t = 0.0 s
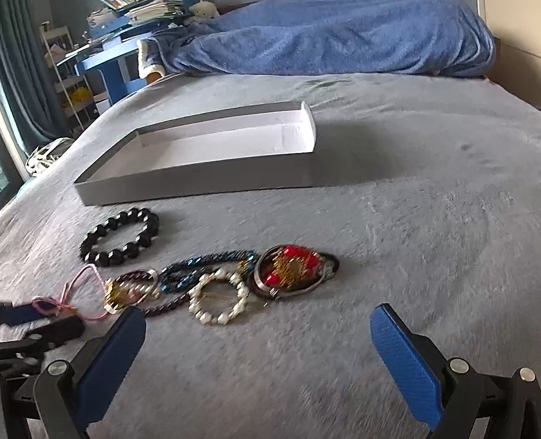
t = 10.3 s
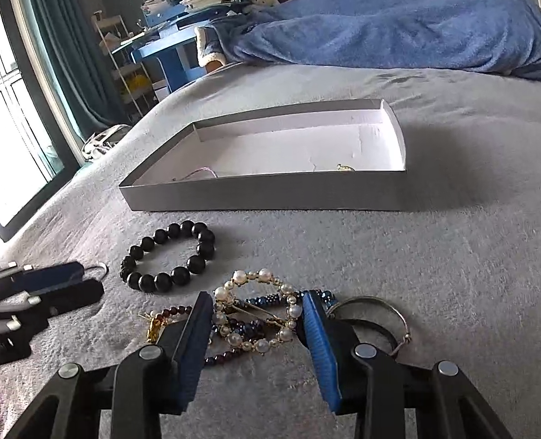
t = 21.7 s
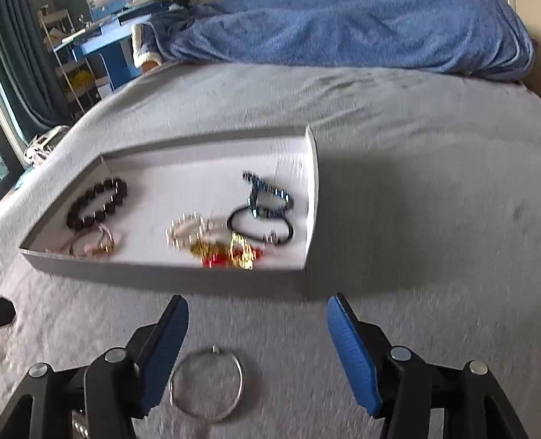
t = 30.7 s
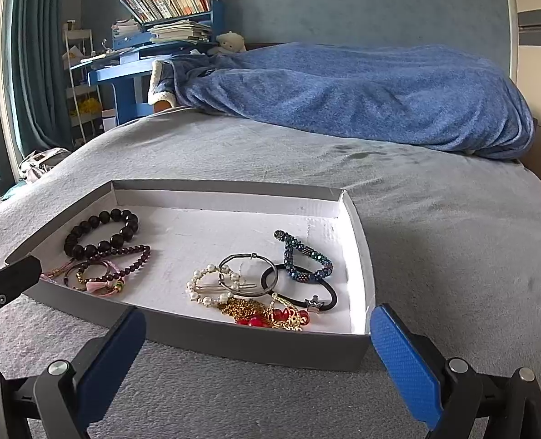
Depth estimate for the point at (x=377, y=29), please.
Approximately 50.4 in.
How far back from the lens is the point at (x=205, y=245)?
Approximately 10.2 in.
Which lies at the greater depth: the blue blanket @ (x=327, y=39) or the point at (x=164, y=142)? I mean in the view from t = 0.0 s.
The blue blanket @ (x=327, y=39).
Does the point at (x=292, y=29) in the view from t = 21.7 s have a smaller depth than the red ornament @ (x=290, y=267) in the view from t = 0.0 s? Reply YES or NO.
NO.
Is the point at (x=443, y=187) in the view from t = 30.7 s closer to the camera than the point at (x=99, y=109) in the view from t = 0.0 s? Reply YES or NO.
YES.
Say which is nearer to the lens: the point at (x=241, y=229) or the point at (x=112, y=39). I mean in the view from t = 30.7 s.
The point at (x=241, y=229).
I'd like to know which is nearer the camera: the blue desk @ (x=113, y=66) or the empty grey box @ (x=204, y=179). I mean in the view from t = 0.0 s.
The empty grey box.
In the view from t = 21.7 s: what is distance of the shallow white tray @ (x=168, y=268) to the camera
Approximately 6.6 in.
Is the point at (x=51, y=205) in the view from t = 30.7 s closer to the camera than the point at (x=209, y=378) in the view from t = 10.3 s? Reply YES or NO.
NO.
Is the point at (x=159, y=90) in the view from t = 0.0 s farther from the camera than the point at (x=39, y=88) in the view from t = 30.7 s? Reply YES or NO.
NO.
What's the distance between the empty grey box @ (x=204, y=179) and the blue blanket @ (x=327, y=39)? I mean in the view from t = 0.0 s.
Approximately 33.6 in.
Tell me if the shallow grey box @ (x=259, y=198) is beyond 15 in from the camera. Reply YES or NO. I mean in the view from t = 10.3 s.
NO.
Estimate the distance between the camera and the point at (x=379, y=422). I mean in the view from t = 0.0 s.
Approximately 4.0 in.
